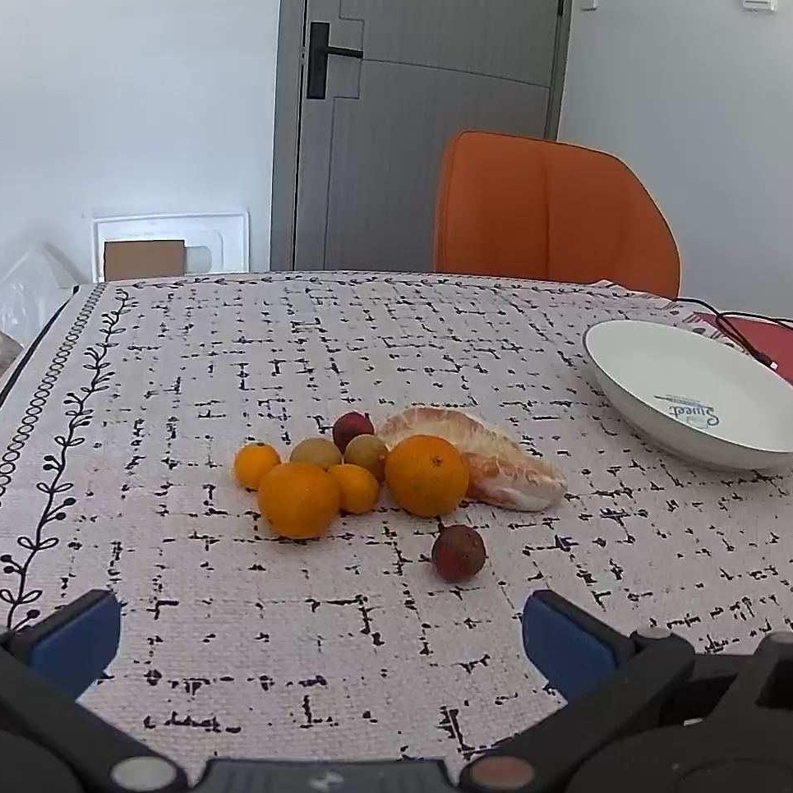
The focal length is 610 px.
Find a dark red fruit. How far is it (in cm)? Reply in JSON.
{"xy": [459, 553], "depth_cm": 26.4}
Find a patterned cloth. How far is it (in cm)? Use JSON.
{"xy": [184, 362], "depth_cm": 43.7}
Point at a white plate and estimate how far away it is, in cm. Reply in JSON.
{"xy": [652, 371], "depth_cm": 45.6}
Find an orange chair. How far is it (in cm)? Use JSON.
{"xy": [554, 214], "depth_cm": 91.2}
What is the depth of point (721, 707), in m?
0.065
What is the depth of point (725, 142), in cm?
100.0
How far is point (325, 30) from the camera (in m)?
1.425
